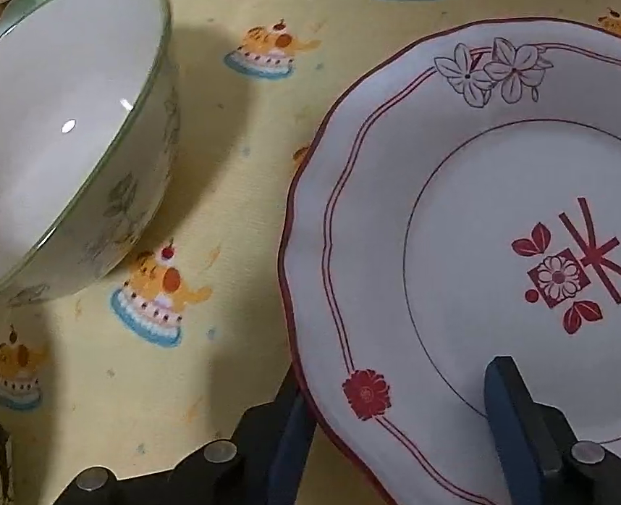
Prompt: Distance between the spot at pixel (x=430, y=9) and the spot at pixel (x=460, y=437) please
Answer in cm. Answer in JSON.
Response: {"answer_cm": 18.4}

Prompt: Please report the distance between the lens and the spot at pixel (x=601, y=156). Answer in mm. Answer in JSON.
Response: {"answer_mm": 133}

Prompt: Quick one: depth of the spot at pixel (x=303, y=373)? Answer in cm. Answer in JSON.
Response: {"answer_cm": 10.5}

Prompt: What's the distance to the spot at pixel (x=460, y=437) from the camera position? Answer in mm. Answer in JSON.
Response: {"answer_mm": 104}

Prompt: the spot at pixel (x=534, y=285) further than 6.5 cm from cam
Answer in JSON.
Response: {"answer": true}

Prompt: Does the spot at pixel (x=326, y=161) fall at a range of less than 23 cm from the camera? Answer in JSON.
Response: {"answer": true}

